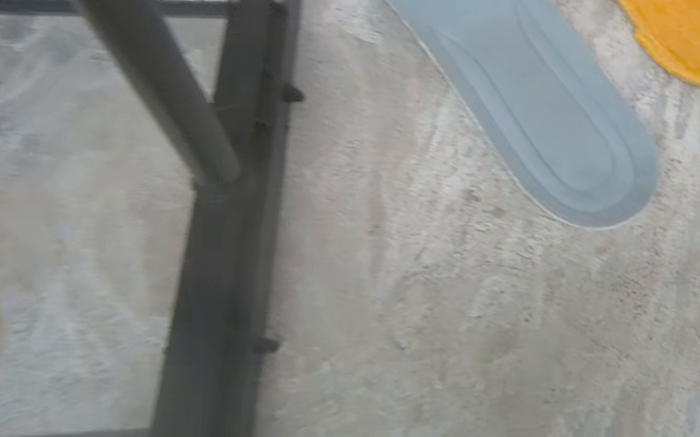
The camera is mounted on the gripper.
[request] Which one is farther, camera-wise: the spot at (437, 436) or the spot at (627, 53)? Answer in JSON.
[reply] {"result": "spot at (627, 53)"}
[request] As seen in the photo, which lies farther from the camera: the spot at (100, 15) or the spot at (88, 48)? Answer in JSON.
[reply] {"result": "spot at (88, 48)"}
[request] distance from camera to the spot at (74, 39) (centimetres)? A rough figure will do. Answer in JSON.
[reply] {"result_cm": 32}
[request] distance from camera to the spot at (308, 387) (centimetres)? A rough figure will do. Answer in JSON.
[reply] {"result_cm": 24}
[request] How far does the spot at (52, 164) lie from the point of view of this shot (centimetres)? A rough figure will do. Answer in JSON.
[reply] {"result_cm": 29}
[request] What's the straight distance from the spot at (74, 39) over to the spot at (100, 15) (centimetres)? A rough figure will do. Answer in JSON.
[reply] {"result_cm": 17}
